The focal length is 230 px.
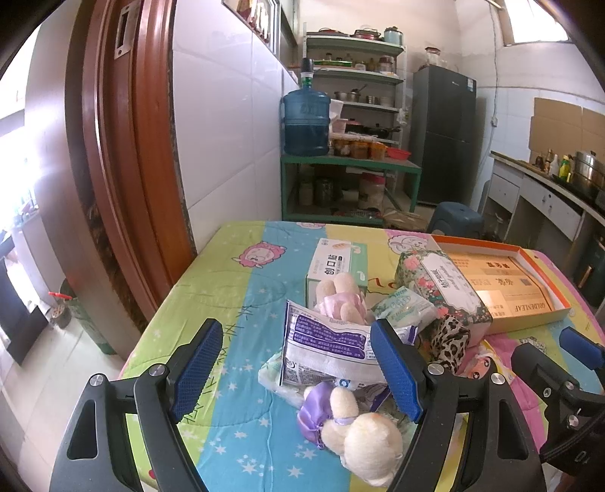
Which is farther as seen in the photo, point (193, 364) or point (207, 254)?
point (207, 254)

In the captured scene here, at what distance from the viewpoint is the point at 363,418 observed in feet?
0.388

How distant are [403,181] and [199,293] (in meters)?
2.703

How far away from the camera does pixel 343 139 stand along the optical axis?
3.870 ft

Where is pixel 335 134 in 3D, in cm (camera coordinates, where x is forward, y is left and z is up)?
(120.9, -21.6, 72.4)

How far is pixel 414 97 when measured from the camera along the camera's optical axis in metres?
1.842

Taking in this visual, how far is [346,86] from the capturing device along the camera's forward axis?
1.967m

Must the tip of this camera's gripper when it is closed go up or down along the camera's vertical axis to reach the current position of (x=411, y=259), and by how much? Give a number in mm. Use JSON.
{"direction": "up", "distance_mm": 34}

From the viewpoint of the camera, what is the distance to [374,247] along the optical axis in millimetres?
427

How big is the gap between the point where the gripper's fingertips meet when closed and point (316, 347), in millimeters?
45

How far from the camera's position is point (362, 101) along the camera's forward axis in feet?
6.630

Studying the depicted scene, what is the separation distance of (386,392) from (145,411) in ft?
0.539

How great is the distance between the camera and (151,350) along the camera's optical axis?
22.8 cm

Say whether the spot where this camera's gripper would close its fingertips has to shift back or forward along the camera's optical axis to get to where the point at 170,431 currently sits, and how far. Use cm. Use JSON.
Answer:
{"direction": "back", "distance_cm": 8.7}

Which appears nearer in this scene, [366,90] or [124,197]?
[124,197]

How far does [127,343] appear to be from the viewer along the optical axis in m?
0.562

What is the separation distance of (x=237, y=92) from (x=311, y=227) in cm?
44.1

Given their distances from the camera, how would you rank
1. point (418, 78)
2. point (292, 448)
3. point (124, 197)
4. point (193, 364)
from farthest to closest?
point (418, 78) → point (124, 197) → point (292, 448) → point (193, 364)

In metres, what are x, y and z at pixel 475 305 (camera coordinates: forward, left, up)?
(0.210, -0.205, -0.054)

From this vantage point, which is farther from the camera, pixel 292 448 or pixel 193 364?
pixel 292 448

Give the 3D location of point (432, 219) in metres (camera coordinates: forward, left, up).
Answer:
(1.199, -0.788, 0.230)

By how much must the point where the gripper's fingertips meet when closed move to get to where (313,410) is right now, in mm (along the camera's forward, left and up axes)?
(18, -12, -80)

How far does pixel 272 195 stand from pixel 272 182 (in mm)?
59

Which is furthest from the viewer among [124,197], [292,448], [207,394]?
[124,197]

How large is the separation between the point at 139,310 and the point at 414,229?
44.31 inches

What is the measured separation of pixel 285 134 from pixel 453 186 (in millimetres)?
1904

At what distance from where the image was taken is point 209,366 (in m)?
0.091
